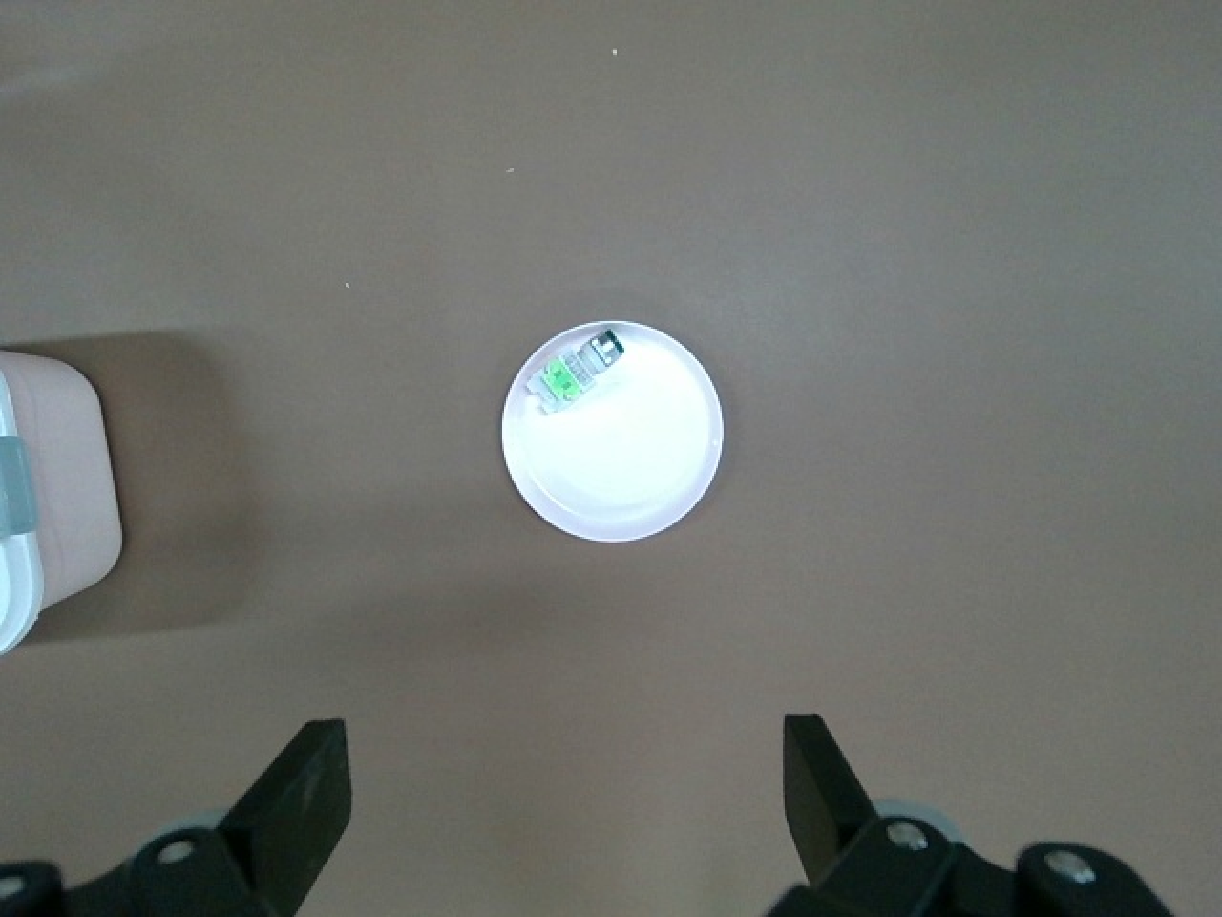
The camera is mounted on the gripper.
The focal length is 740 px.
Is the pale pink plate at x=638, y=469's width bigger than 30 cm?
No
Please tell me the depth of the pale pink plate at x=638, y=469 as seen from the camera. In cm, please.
63.7 cm
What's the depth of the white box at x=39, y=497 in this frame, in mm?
516 mm
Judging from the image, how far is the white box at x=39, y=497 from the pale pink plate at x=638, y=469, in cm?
44.3 cm
